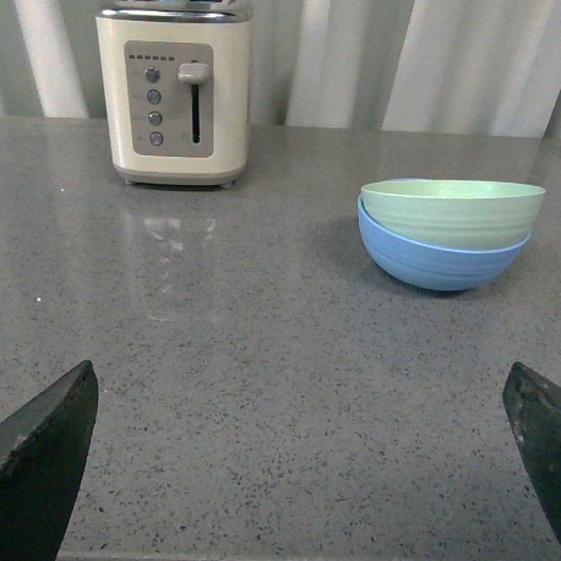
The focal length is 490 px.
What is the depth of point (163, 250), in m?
0.437
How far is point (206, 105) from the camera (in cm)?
48.3
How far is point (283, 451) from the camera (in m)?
0.262
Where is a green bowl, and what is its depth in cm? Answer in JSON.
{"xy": [475, 214], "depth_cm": 34.0}
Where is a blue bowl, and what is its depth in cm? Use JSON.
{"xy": [426, 266], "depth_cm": 36.1}
